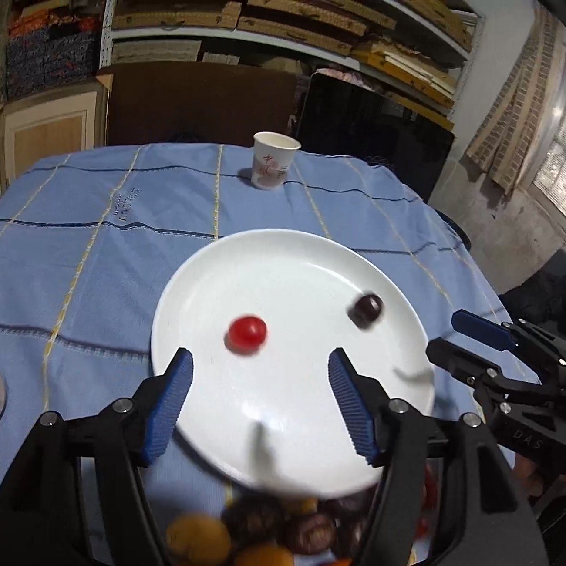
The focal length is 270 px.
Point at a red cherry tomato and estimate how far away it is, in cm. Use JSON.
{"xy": [247, 334], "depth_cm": 20.8}
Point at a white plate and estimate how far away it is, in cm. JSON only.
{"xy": [308, 270], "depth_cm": 29.3}
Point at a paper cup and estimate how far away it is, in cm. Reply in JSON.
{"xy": [274, 160], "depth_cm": 37.3}
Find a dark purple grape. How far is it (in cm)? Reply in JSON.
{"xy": [365, 306], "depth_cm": 25.7}
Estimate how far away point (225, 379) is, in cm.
20.2
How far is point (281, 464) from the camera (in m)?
0.16
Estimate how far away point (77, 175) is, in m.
0.35
